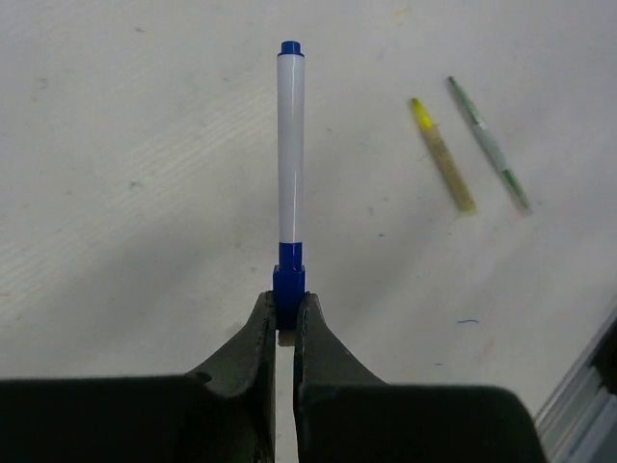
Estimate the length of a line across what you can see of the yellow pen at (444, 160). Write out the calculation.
Physical span ≈ 10.7 cm
Edge pixels: (413, 98), (471, 214)
Apparent span = √((471 − 413)² + (214 − 98)²) = 130 px
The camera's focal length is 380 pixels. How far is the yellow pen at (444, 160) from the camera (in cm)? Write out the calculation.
Depth = focal length × physical span ÷ apparent span = 380 × 10.7 ÷ 130 = 31.3 cm
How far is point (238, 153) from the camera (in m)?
0.24
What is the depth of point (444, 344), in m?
0.31
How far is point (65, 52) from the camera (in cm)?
19.8
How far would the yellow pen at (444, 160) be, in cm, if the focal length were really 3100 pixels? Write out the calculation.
Depth = focal length × physical span ÷ apparent span = 3100 × 10.7 ÷ 130 = 255.2 cm
